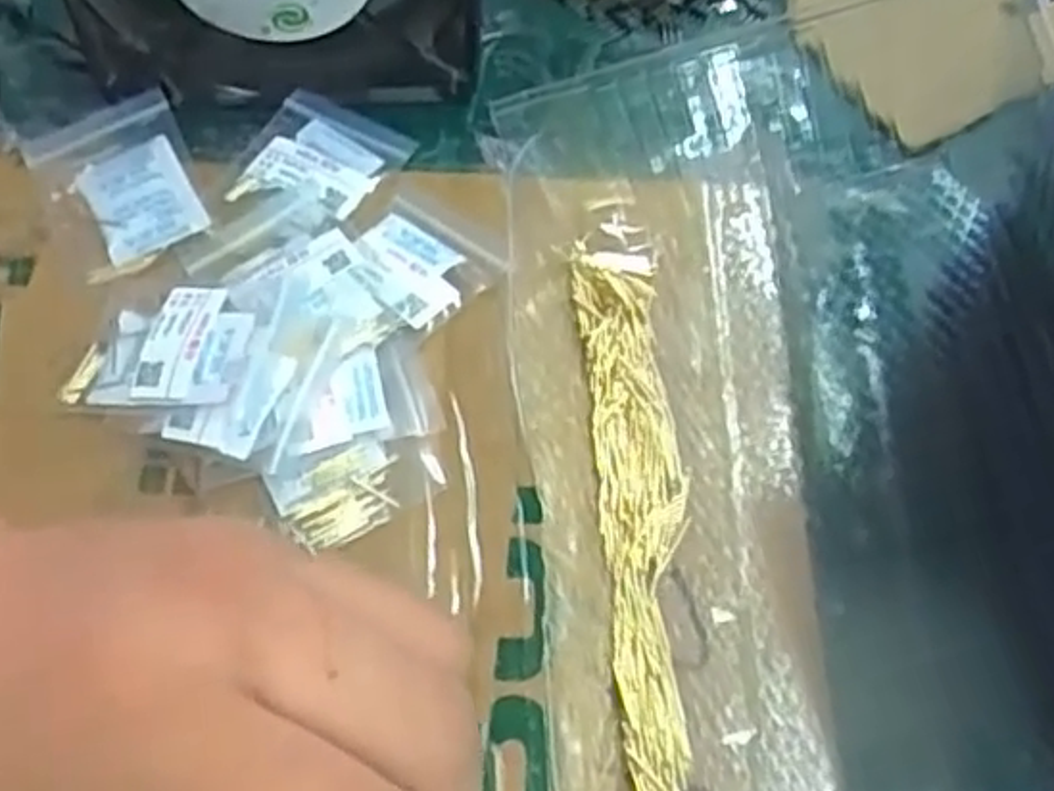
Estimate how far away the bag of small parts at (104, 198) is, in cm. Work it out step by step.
Endpoints: (82, 118), (148, 267)
Real span ≈ 4.9 cm
Span in pixels = √((148 − 82)² + (267 − 118)²) = 163 px
Focal length ≈ 1080 px
Distance = focal length × real span ÷ span in pixels = 1080 × 4.9 ÷ 163 = 32.5 cm
